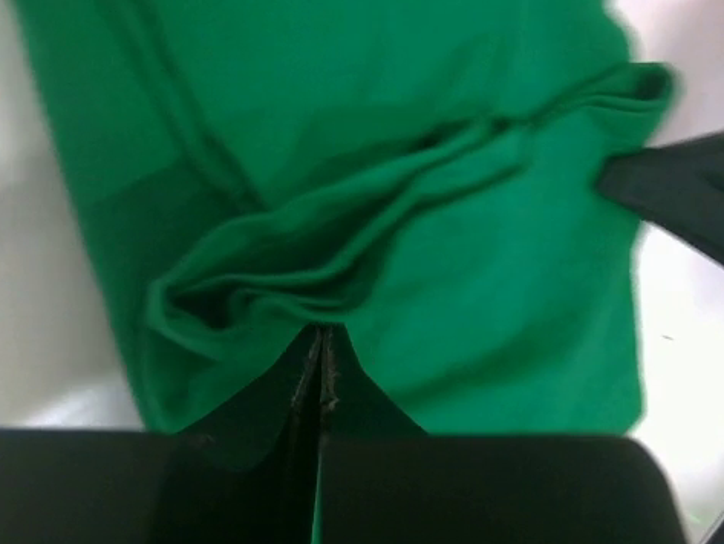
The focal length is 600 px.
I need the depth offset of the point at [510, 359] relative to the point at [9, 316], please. 0.096 meters
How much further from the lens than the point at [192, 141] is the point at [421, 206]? 0.045 meters
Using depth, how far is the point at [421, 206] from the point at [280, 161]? 0.050 meters
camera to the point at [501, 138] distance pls 0.191 meters
